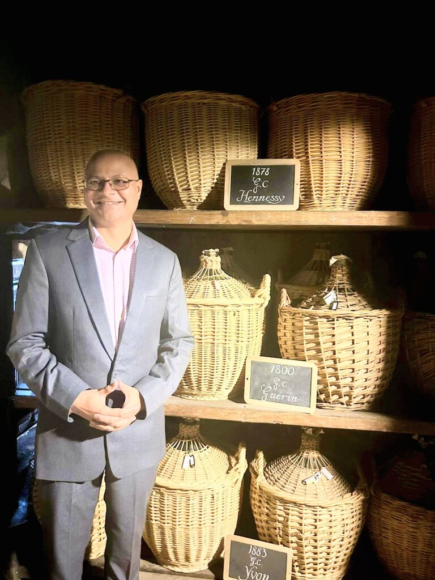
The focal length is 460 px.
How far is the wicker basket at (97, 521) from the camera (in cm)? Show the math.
Edge pixels: (103, 476), (102, 556)
True size: about 26.1 cm
Size in pixels = sqrt((103 - 102)^2 + (556 - 476)^2) = 80 px
Depth = focal length * true size / size in pixels = 460 * 26.1 / 80 = 150.1 cm
